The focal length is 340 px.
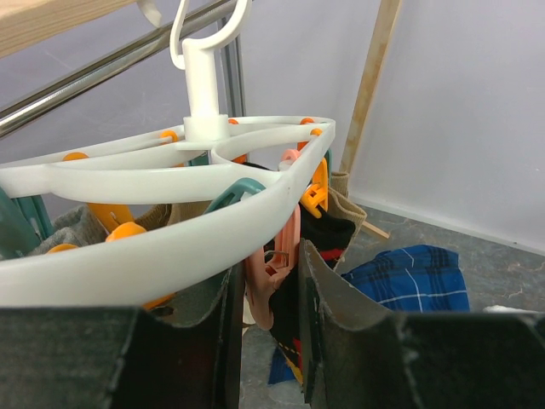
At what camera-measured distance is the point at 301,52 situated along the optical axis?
614mm

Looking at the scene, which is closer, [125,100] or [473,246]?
[125,100]

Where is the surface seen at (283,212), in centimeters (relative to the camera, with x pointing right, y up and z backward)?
(0.2, -0.2, -11.7)

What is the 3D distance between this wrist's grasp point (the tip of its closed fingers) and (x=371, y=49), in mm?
425

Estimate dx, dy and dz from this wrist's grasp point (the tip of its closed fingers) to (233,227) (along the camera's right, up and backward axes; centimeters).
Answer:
(-1.1, 1.2, 4.9)

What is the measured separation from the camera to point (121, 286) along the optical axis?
0.083 meters

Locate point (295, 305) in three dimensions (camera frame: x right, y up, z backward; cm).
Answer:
(0.8, -4.4, -14.8)

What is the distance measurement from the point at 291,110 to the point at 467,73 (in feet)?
1.092

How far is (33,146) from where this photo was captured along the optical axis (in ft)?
1.136

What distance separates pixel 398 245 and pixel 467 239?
0.532 ft

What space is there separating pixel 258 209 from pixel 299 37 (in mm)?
576

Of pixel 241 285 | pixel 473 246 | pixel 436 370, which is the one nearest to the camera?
pixel 436 370

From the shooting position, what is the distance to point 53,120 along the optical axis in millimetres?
359

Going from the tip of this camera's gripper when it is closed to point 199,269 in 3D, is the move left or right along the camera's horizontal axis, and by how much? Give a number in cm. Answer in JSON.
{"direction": "left", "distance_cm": 2.0}

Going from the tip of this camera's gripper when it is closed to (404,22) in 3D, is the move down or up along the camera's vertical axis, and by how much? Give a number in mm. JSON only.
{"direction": "up", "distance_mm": 305}

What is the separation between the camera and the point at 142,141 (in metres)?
0.199

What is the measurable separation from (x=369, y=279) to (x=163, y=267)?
499mm

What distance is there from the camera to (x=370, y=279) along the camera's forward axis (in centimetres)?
54.2

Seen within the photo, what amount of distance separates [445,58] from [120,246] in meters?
0.601

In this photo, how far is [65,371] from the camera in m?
0.030

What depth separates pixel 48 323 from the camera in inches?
1.29

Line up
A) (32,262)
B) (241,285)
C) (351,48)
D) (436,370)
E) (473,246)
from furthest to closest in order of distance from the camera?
(473,246) → (351,48) → (241,285) → (32,262) → (436,370)

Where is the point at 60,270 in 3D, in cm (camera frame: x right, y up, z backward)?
(-5.1, -1.5, -7.7)

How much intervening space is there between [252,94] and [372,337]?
0.732m

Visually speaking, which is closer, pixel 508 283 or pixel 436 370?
pixel 436 370

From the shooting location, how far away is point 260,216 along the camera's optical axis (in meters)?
0.107

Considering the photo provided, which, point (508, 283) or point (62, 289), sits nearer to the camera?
point (62, 289)
